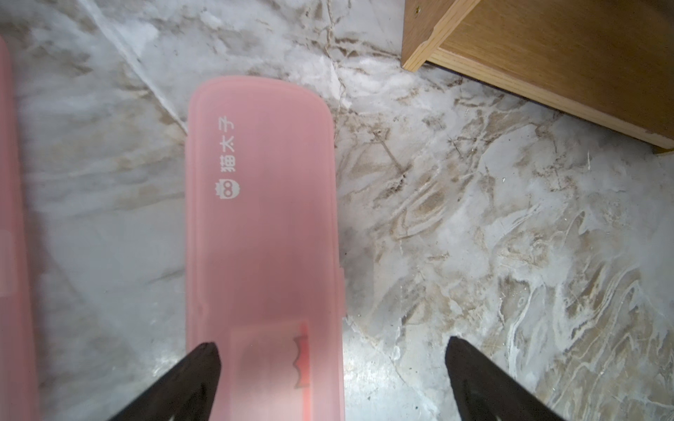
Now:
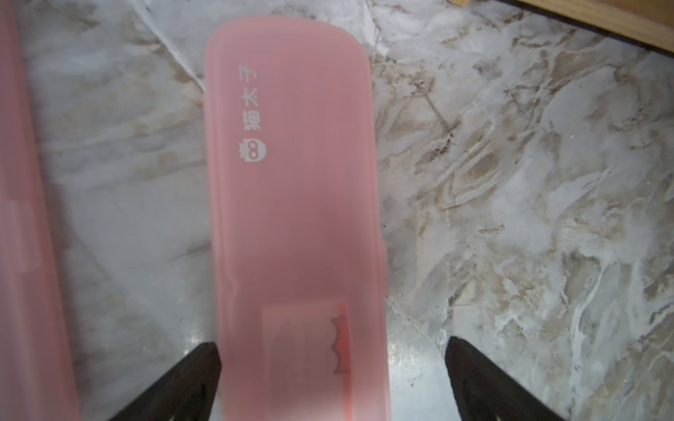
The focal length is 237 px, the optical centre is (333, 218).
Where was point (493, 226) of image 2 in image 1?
[440, 254]
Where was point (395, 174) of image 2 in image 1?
[355, 208]
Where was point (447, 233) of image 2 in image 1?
[400, 259]
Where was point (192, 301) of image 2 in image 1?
[164, 323]
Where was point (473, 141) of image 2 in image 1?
[422, 181]
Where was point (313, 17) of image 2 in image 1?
[287, 74]
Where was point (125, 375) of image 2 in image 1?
[92, 396]
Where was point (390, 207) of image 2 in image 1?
[351, 237]
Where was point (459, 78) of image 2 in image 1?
[411, 128]
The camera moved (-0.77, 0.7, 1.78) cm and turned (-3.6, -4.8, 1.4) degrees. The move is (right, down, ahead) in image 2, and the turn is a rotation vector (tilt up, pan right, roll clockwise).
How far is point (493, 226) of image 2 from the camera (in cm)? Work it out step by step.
Match in image 1: (440, 254)
Lens distortion: small
Without the rotation = (440, 254) rotated by (3.6, 4.8, -1.4) degrees = (465, 237)
Shift in x = 465 - 493 = -28 px
Pixels from centre = 465 - 333 = 132 px
Depth = (focal length · move right - pixels from centre · move ahead) / shift = (237 · (-0.77) - 132 · 1.78) / (-28) = (-182.49 - 234.96) / (-28) = -417.45 / (-28) = 14.9 cm
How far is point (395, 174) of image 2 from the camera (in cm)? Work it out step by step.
Match in image 1: (355, 208)
Lens distortion: small
Without the rotation = (355, 208) rotated by (3.6, 4.8, -1.4) degrees = (375, 192)
Shift in x = 375 - 395 = -20 px
Pixels from centre = 375 - 333 = 42 px
Depth = (focal length · move right - pixels from centre · move ahead) / shift = (237 · (-0.77) - 42 · 1.78) / (-20) = (-182.49 - 74.76) / (-20) = -257.25 / (-20) = 12.9 cm
